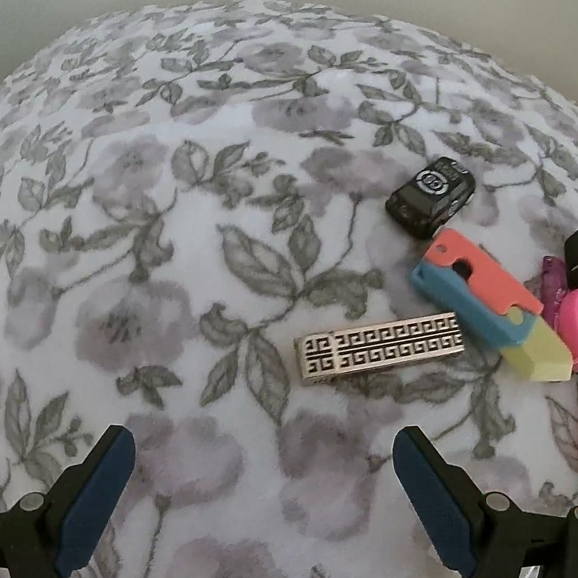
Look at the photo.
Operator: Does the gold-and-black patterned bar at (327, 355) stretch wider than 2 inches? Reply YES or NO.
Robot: NO
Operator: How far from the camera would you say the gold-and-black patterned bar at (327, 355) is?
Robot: 6.0 inches
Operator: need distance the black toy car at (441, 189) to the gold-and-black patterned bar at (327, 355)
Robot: 4.5 inches
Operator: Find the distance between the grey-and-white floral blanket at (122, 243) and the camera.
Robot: 7.8 inches
